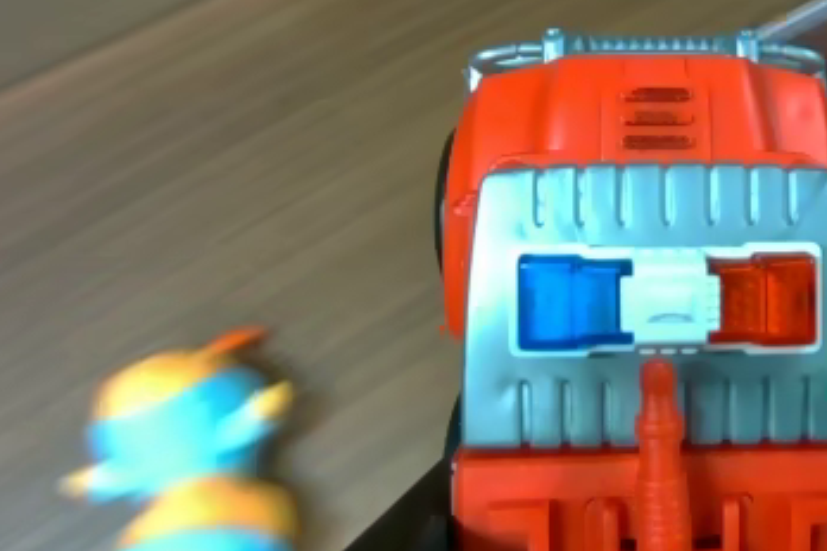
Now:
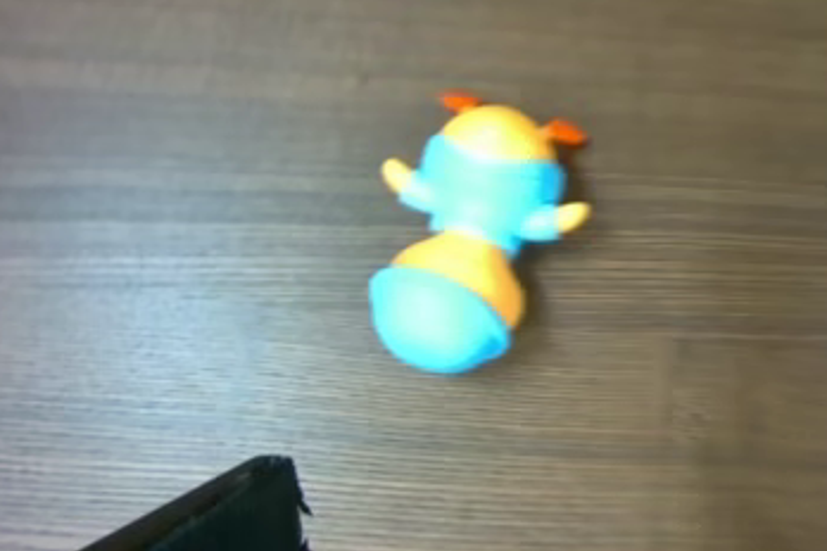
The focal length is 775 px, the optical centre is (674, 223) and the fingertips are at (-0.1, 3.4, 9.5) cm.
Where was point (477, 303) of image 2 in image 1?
[211, 536]
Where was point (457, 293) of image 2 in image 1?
[181, 541]
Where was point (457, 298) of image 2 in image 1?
[183, 545]
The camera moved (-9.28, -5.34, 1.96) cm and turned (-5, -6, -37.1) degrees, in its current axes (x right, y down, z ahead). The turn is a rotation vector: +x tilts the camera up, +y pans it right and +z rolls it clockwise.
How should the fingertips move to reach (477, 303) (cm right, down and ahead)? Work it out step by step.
Match in image 1: (211, 536)
Lens distortion: small
Corrected for the turn = (211, 536) rotated by (5, 6, 37.1) degrees = (250, 159)
Parallax in x = 250 - 477 = -227 px
Pixels from centre = 250 - 674 = -424 px
Depth = (focal length * move right - pixels from centre * move ahead) / parallax = (775 * (-9.28) - (-424) * 1.96) / (-227) = (-7192 - (-831.04)) / (-227) = -6360.96 / (-227) = 28.0 cm
Right of the camera = (x - centre x) * depth / focal length = (477 - 674) * 28.0 / 775 = -7.1 cm
Down from the camera = (y - centre y) * depth / focal length = (303 - 223) * 28.0 / 775 = 2.9 cm
From the fingertips = (right, down, depth) - fingertips = (-7.1, 2.9, 28.0) - (-0.1, 3.4, 9.5) = (-7.0, -0.5, 18.5) cm
Is that point where the fingertips would close? no
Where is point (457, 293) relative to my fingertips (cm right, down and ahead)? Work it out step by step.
Match in image 1: (181, 541)
Lens distortion: small
Corrected for the turn = (181, 541) rotated by (5, 6, 37.1) degrees = (227, 146)
Parallax in x = 227 - 457 = -230 px
Pixels from centre = 227 - 674 = -447 px
Depth = (focal length * move right - pixels from centre * move ahead) / parallax = (775 * (-9.28) - (-447) * 1.96) / (-230) = (-7192 - (-876.12)) / (-230) = -6315.88 / (-230) = 27.5 cm
Right of the camera = (x - centre x) * depth / focal length = (457 - 674) * 27.5 / 775 = -7.7 cm
Down from the camera = (y - centre y) * depth / focal length = (293 - 223) * 27.5 / 775 = 2.5 cm
From the fingertips = (right, down, depth) - fingertips = (-7.7, 2.5, 27.5) - (-0.1, 3.4, 9.5) = (-7.6, -0.9, 18.0) cm
Is that point where the fingertips would close? no
